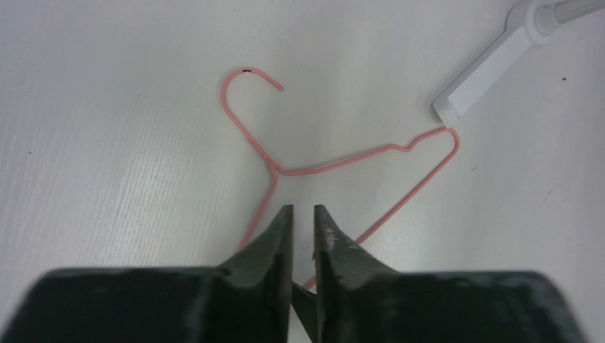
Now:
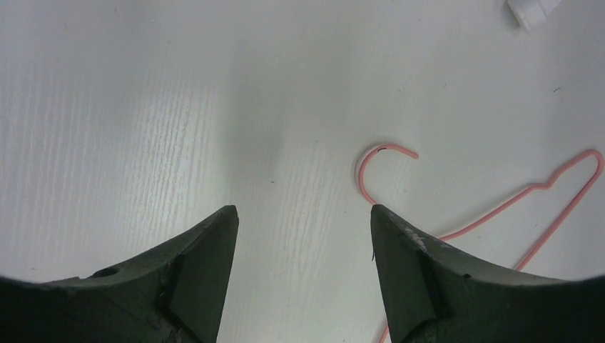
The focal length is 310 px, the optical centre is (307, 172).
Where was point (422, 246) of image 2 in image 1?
on the gripper
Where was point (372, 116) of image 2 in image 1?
[330, 183]
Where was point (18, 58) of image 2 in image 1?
[57, 126]
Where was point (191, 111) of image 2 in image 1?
[186, 173]
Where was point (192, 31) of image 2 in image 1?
[194, 113]
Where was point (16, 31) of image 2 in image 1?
[60, 107]
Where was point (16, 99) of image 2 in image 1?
[48, 157]
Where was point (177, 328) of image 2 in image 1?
on the gripper
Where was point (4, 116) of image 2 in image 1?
[36, 170]
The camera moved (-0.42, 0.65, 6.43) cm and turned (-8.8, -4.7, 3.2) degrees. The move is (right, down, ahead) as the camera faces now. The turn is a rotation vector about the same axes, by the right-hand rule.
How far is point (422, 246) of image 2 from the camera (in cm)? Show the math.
Match in image 1: it moves with the camera, so can't triangulate
Estimated depth ≈ 9.1 cm
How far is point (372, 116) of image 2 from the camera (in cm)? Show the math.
Match in image 1: (330, 183)
Lens distortion: small
Corrected for the turn = (330, 183) rotated by (8.8, 4.7, -3.2) degrees = (355, 133)
Parallax in x = 355 − 372 = -17 px
Pixels from centre = 355 − 307 = 48 px
Depth = (focal length × move right − pixels from centre × move ahead) / parallax = (310 × (-0.42) − 48 × 6.43) / (-17) = (-130.2 − 308.64) / (-17) = -438.84 / (-17) = 25.8 cm
